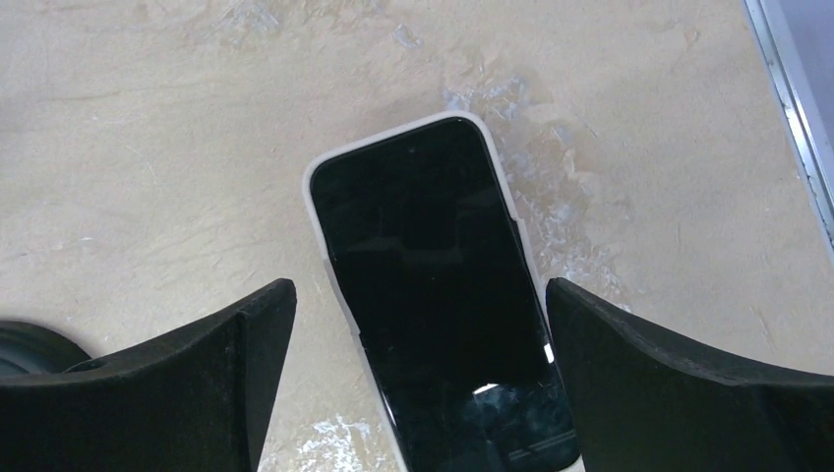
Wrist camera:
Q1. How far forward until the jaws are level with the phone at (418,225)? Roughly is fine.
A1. Approximately 26 mm.

